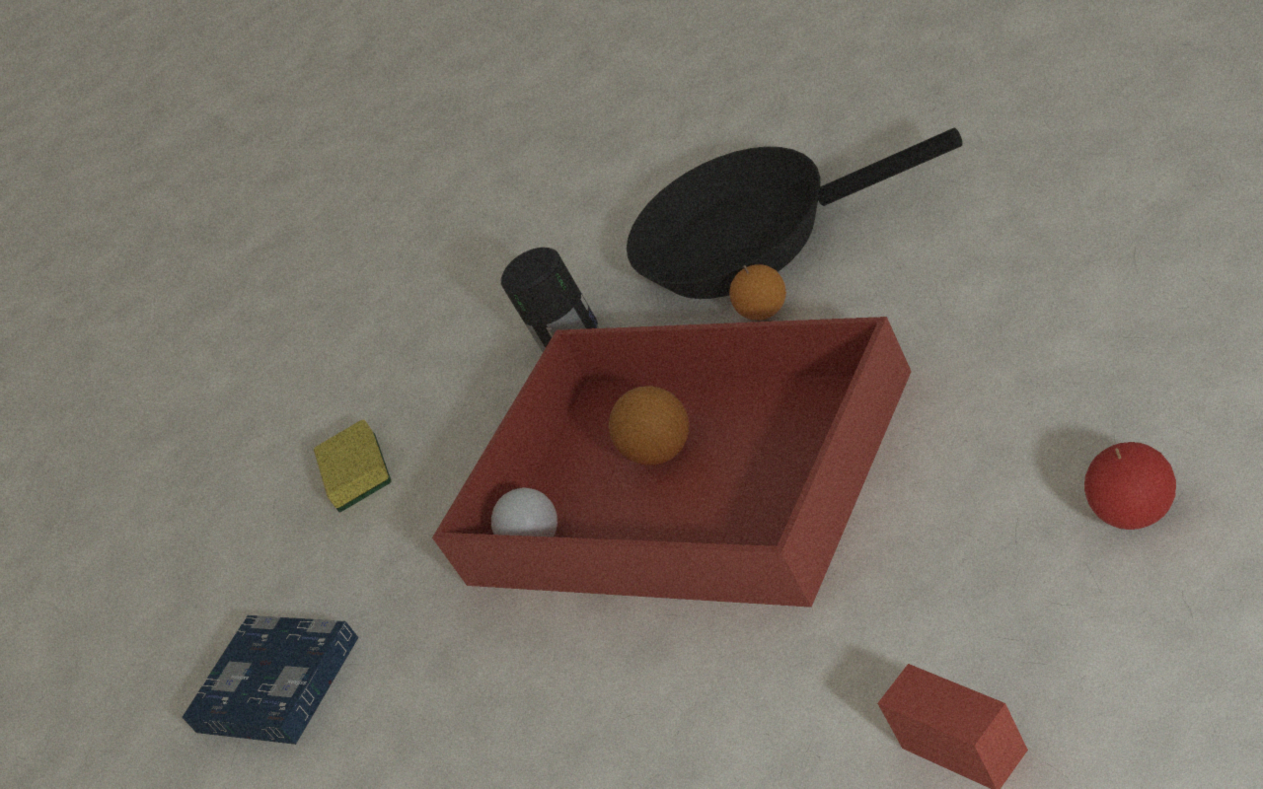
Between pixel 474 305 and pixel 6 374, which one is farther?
pixel 6 374

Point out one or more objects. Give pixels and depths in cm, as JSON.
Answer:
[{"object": "box", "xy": [270, 679], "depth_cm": 180.4}, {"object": "pan", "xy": [747, 213], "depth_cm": 209.6}]

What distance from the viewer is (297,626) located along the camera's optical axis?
184.8cm

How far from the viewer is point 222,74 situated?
122.88 inches

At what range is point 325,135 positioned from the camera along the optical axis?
2759 millimetres

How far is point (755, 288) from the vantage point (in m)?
1.901

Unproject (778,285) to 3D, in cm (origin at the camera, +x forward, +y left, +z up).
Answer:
(190.9, -15.7, 11.7)

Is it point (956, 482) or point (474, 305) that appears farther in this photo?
point (474, 305)

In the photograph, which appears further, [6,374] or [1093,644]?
[6,374]

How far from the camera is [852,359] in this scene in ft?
5.858

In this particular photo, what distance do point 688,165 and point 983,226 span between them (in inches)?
18.55

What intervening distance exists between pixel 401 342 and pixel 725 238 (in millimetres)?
438

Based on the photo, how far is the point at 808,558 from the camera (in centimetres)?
159.6

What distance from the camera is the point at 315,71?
295.7 centimetres

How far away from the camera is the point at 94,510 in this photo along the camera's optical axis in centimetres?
224.2

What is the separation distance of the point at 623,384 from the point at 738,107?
1.667 ft

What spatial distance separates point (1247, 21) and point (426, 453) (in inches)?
40.50

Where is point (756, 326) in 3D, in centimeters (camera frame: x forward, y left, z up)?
(180.8, -12.6, 6.8)
